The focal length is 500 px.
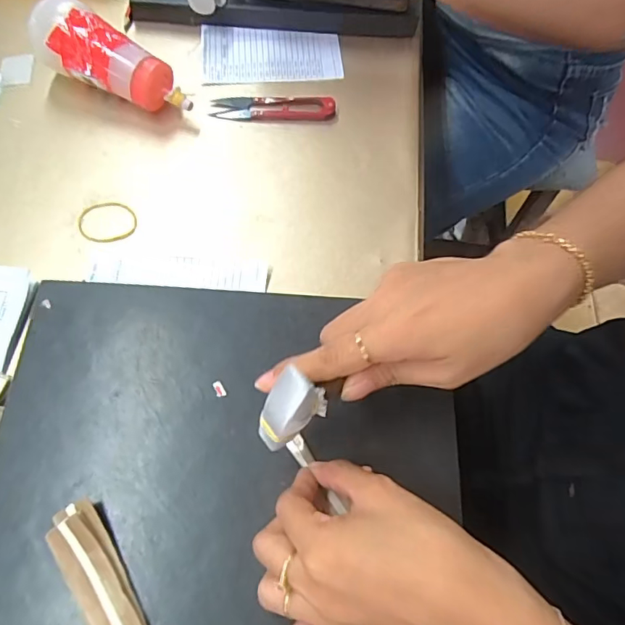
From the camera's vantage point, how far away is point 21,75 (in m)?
0.485

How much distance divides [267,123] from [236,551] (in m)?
0.365

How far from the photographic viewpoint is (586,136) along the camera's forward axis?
0.656m

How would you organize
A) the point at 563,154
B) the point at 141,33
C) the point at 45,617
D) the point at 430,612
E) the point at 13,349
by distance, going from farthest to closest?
the point at 563,154 > the point at 141,33 > the point at 13,349 > the point at 45,617 > the point at 430,612

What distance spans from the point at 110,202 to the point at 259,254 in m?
0.141

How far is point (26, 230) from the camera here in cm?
41.7

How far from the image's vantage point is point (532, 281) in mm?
260

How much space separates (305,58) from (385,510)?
1.453 ft

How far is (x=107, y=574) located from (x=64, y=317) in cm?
17.6

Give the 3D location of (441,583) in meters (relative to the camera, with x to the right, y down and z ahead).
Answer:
(0.060, 0.126, 0.231)

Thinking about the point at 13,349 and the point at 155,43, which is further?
the point at 155,43

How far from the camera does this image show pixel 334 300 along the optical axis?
375 millimetres

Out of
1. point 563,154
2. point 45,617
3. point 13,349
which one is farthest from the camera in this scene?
point 563,154

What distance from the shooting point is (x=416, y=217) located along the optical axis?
43.5cm

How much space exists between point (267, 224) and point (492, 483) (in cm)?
31.0

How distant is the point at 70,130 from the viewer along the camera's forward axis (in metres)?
0.466

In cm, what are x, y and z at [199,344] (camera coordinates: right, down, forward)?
(-8.1, 2.3, 35.7)

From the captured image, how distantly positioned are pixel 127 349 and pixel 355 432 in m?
0.171

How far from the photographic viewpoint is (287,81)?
19.62 inches

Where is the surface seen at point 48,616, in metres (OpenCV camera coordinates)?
(-0.152, 0.176, 0.286)

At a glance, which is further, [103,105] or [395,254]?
[103,105]

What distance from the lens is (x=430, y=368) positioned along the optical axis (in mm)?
259

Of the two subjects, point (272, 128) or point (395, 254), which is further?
point (272, 128)
